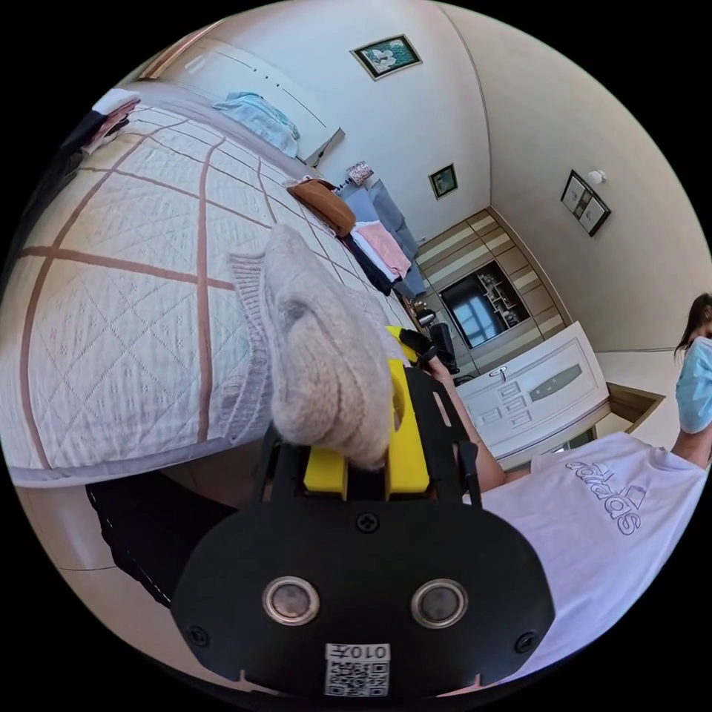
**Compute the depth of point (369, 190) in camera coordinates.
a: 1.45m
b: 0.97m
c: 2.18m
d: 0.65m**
c

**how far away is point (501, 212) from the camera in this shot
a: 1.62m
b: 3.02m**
b

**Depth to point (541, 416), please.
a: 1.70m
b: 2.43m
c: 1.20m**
a

